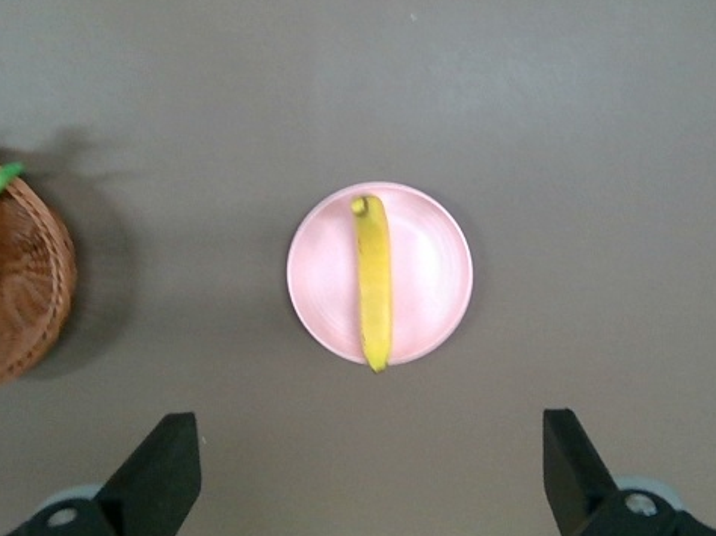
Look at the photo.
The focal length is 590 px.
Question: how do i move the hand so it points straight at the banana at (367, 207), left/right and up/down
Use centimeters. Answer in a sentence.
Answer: Correction is 2.8 centimeters left and 1.1 centimeters up.

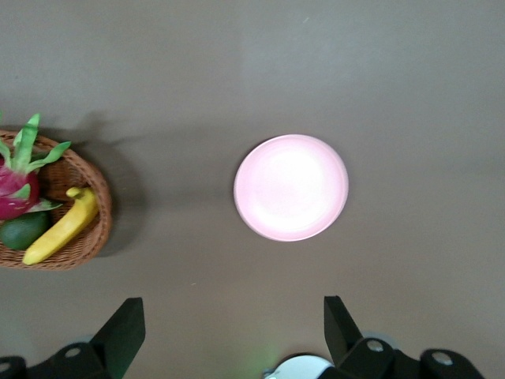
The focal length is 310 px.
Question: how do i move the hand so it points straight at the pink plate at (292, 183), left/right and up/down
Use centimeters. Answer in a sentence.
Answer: Correction is 8.3 centimeters right and 2.7 centimeters up.

